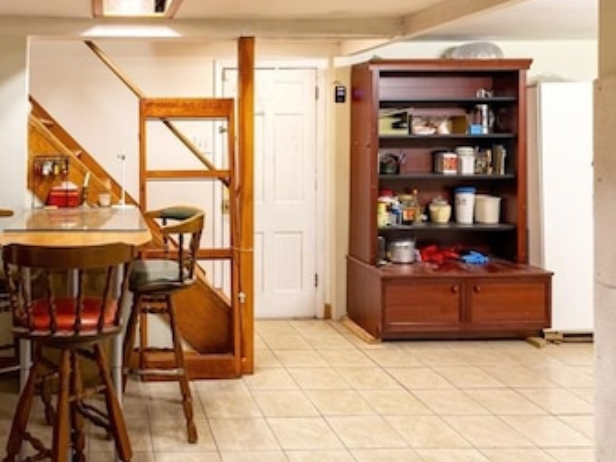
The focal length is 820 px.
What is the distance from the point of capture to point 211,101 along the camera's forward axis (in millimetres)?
4749

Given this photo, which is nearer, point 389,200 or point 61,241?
point 61,241

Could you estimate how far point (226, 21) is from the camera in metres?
4.93

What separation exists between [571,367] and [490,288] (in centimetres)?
84

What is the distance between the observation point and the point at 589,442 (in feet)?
12.6

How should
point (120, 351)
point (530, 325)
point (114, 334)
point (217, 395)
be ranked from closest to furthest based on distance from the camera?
point (114, 334) → point (120, 351) → point (217, 395) → point (530, 325)

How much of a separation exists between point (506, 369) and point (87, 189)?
2.95 metres

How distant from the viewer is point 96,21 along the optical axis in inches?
193

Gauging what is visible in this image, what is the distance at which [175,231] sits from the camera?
12.6ft

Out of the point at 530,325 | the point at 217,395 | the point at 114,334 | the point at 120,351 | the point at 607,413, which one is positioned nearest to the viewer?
the point at 607,413

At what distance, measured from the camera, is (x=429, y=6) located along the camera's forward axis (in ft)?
14.7

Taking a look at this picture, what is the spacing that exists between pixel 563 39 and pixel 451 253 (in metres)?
1.85

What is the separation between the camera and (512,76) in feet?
19.6

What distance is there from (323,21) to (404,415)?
240cm

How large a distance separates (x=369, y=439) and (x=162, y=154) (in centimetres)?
325

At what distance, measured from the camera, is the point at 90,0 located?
14.1ft

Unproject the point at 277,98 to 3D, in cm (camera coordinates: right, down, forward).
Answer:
(-24, -106, 650)

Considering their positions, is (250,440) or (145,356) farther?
(145,356)

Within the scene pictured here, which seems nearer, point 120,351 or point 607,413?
point 607,413

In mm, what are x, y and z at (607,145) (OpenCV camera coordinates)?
(925, -263, 2453)

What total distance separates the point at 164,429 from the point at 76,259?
1.52 m

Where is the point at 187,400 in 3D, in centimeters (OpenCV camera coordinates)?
(-57, 81, 398)

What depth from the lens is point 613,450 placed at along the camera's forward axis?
2.46 metres
